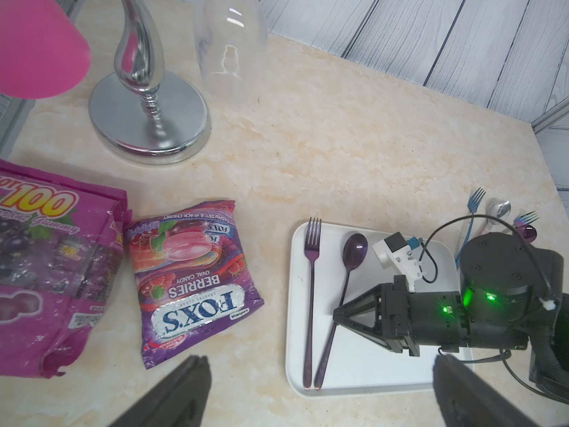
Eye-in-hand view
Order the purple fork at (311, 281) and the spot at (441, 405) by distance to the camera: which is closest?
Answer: spot at (441, 405)
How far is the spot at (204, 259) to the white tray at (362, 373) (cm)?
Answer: 25.0
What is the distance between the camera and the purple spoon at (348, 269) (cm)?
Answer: 34.8
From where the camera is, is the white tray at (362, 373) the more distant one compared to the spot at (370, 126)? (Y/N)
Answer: N
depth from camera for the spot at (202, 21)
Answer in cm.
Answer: 22.9
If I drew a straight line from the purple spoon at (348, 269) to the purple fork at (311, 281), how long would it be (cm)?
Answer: 6.2
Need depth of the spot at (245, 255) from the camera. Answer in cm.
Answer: 33.4
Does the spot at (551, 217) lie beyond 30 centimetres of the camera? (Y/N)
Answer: Y
